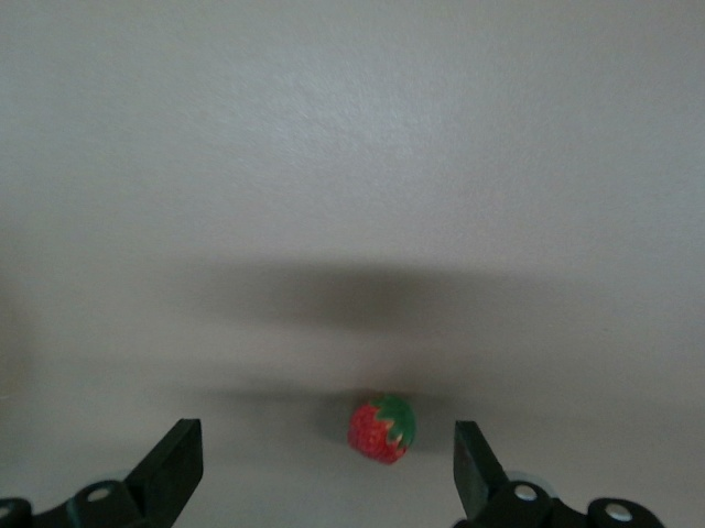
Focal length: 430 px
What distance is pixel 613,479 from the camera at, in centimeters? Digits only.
22.9

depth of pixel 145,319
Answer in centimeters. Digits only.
21.8

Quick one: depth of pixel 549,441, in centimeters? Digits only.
22.6

